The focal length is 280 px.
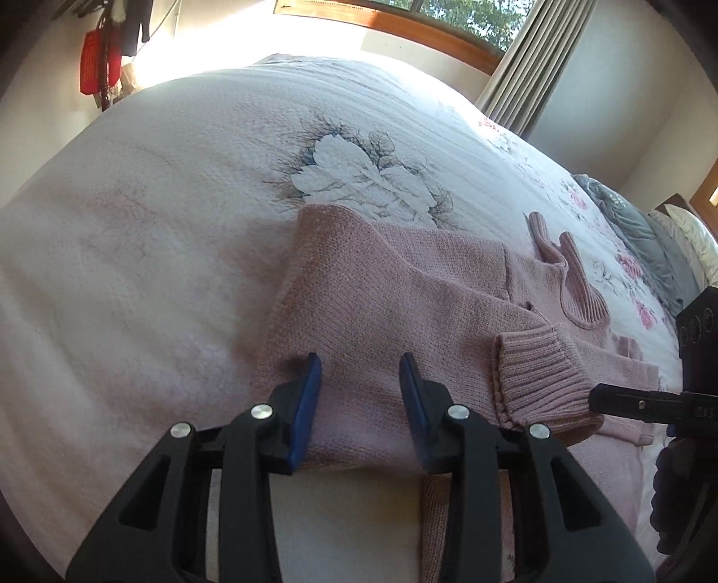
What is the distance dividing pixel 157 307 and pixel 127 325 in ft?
0.067

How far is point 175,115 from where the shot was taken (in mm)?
188

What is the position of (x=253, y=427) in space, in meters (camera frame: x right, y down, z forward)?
(-0.031, 0.038, 0.069)

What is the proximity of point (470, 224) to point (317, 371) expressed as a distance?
0.692 feet

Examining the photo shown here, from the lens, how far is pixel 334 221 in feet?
0.458

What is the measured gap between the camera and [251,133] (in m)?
0.202

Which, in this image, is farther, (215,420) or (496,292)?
(496,292)

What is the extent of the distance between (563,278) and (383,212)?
8.50 inches

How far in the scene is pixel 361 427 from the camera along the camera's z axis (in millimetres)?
115

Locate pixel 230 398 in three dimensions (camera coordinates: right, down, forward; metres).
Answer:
(-0.059, 0.047, 0.109)

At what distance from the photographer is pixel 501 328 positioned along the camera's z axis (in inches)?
6.61

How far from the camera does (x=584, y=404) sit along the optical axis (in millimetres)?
134

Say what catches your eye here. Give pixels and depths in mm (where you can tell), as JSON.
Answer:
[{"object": "white quilted cover", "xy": [180, 202], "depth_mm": 147}, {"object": "curtain", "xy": [525, 67]}, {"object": "pink knit turtleneck sweater", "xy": [404, 305], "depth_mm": 151}]

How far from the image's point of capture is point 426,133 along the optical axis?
34.8 centimetres

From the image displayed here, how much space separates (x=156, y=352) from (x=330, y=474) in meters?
0.101

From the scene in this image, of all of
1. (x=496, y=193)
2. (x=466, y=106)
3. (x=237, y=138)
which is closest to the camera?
(x=237, y=138)

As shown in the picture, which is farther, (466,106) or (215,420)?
(466,106)

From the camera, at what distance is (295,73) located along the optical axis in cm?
33.2
